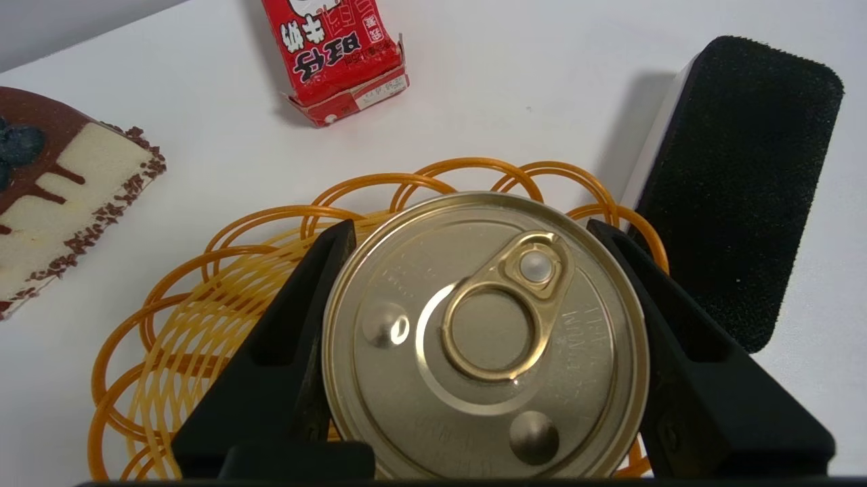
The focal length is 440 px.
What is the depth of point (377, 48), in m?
0.192
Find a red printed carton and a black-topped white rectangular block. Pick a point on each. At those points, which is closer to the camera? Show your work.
Red printed carton: pixel (335, 57), depth ~ 19.3 cm
Black-topped white rectangular block: pixel (735, 182), depth ~ 16.8 cm
Depths: 16.8 < 19.3
Answer: black-topped white rectangular block
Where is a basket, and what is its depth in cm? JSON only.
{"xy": [204, 297], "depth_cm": 15.4}
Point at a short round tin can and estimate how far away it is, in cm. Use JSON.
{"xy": [483, 331], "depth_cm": 8.5}
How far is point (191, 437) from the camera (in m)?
0.064
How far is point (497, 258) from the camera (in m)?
0.090
